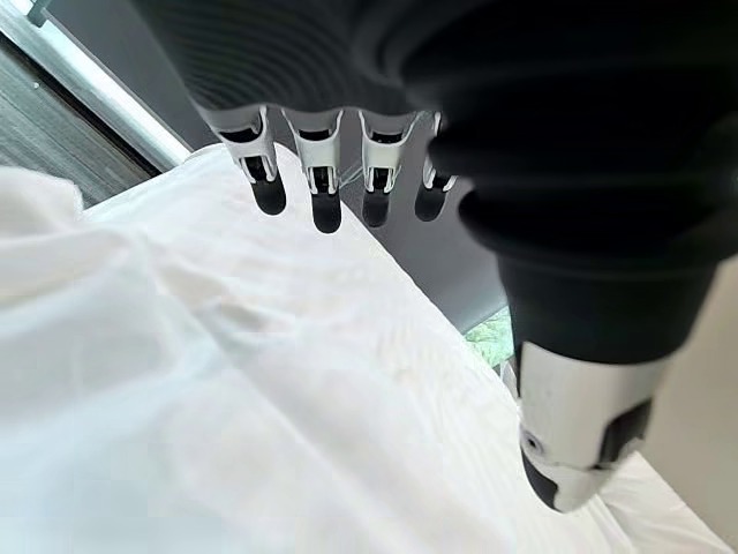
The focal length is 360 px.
Question: Check which of the surface at (555, 485) and the surface at (208, 45) is farther from the camera. Tell me briefly.
Answer: The surface at (555, 485) is deeper.

Question: Quick one: depth of the surface at (631, 392)? Measure in meters. Tell me briefly.
Answer: About 0.074 meters.

Question: The surface at (319, 174) is further than the surface at (174, 43) by how much? Measure in meters. Tell me briefly.
Answer: My estimate is 0.111 meters.

Question: Need depth of the surface at (580, 61) from the camera. Measure in meters. Tell me briefly.
Answer: About 0.046 meters.

